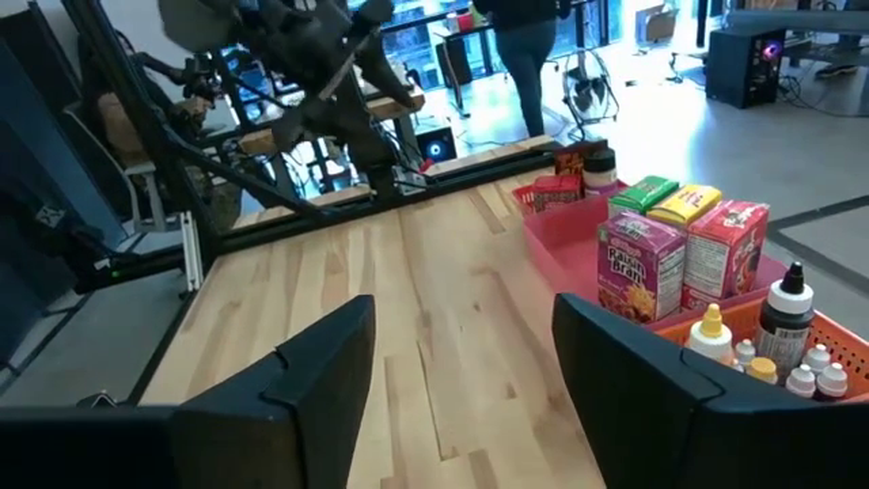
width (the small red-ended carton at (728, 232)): 0.072 metres.
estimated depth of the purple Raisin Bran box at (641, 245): 0.408 metres.
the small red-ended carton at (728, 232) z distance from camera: 0.390 metres.
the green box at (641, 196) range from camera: 0.473 metres.
